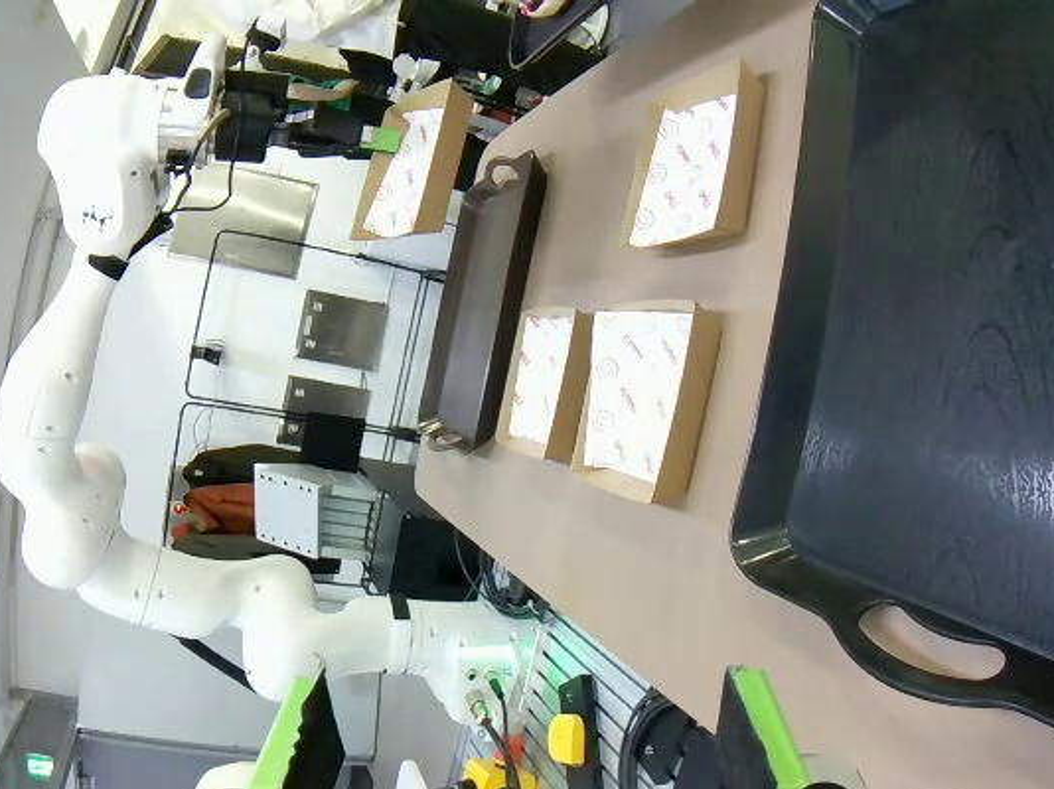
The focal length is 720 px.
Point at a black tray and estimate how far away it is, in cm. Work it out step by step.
Pixel: (451, 409)
Edges: (452, 444), (510, 158)
Span in the image = √((510 - 452)² + (444 - 158)²) = 292 px
Actual span ≈ 40.4 cm
Distance from the camera = focal length × actual span / span in the image = 720 × 40.4 / 292 = 99.6 cm
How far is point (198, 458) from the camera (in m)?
4.017
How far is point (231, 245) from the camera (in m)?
3.884
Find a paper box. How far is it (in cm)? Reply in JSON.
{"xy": [411, 182], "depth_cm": 57.8}
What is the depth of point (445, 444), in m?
0.968
